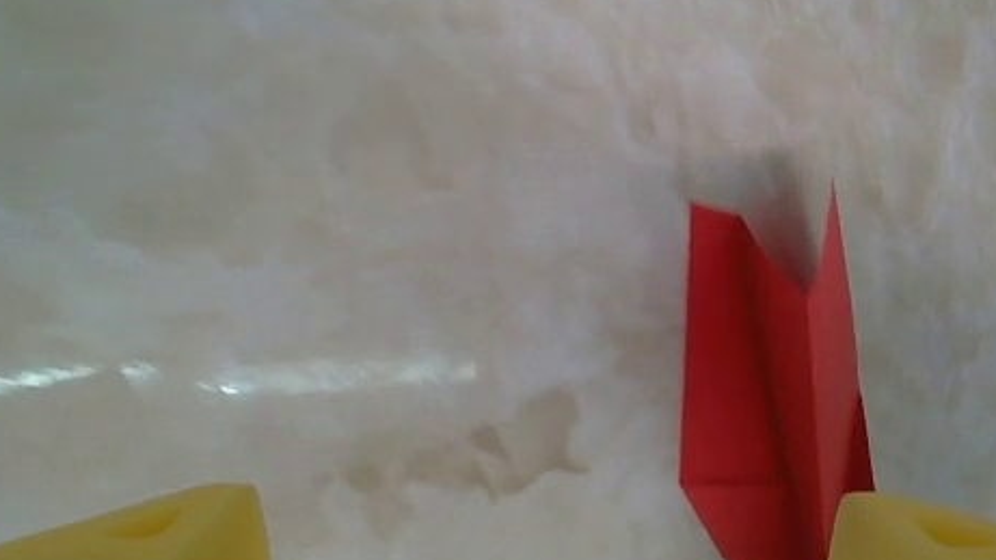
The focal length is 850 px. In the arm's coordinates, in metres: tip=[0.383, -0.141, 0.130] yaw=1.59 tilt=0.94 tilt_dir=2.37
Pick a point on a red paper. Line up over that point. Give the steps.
Red paper: pixel (776, 448)
Going straight down, the gripper lands at: (169, 440)
Offset right in the image ≈ 0.212 m
Offset up in the image ≈ -0.015 m
Image right, in the arm's axes = (cos(yaw), sin(yaw)) = (cos(1.59), sin(1.59)) = (-0.019, 1.000)
Image up, in the arm's axes = (-sin(yaw), cos(yaw)) = (-1.000, -0.019)
Move = offset right · image right + offset up · image up = 0.212 · (-0.019, 1.000) + (-0.015) · (-1.000, -0.019) = (0.011, 0.212) m
Target = tip + move = (0.383, -0.141) + (0.011, 0.212) = (0.394, 0.071) m
Length of the move = √(0.011² + 0.212²) = 0.212 m
Already lined up (within 0.02 m)? 0.212 ≥ 0.02, so no
